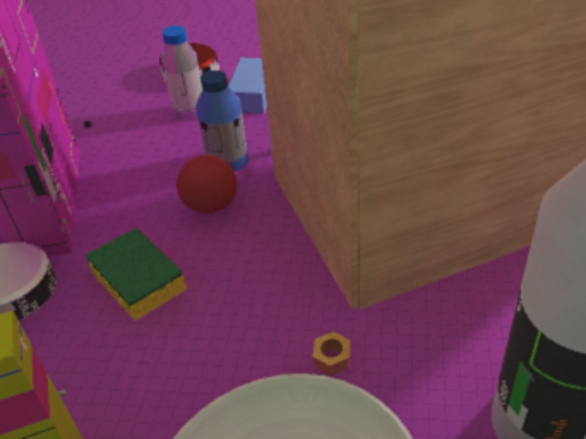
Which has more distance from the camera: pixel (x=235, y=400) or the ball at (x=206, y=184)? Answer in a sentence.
Of the ball at (x=206, y=184) and pixel (x=235, y=400), the more remote from the camera is the ball at (x=206, y=184).
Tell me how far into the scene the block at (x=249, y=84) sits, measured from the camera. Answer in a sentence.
The block at (x=249, y=84) sits 89.1 cm from the camera.
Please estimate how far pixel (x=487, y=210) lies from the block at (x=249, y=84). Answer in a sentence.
Going straight from pixel (x=487, y=210) to the block at (x=249, y=84) covers 42.3 cm.
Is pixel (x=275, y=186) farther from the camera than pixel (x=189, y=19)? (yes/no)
No.
